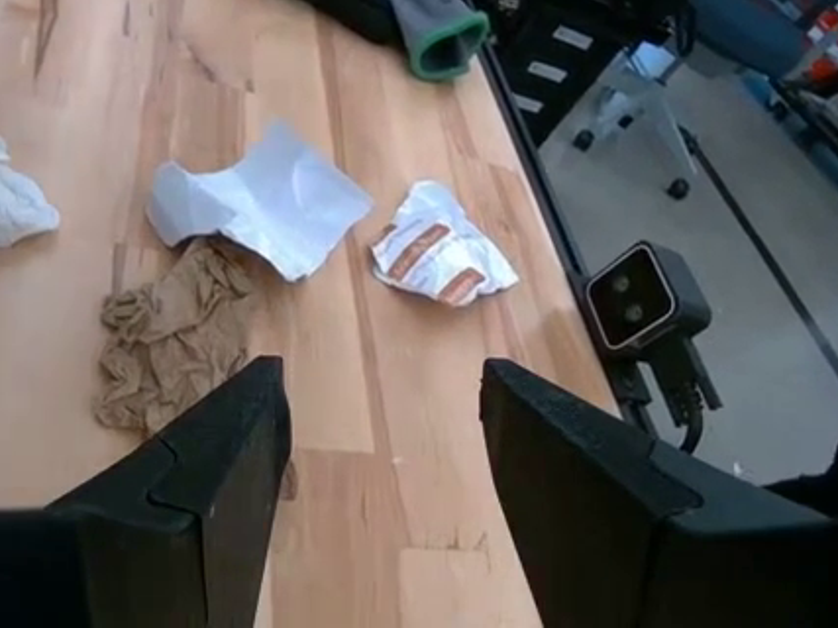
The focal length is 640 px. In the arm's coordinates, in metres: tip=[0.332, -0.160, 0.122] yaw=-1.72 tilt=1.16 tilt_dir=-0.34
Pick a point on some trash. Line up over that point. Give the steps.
Trash: at (436, 258)
Where the gripper would land: (205, 604)
Gap right in the picture: about 0.085 m
Gap up in the picture: about 0.159 m
Picture right, in the arm's axes = (cos(yaw), sin(yaw)) = (cos(-1.72), sin(-1.72)) = (-0.149, -0.989)
Picture up, in the arm's axes = (-sin(yaw), cos(yaw)) = (0.989, -0.149)
Move = gap right * picture right + gap up * picture up = 0.085 * (-0.149, -0.989) + 0.159 * (0.989, -0.149) = (0.145, -0.108) m
Goal = tip + move = (0.332, -0.160) + (0.145, -0.108) = (0.477, -0.268) m
Distance to move = sqrt(0.145^2 + (-0.108)^2) = 0.181 m
Already lined up (within 0.02 m)? 0.181 >= 0.02, so no
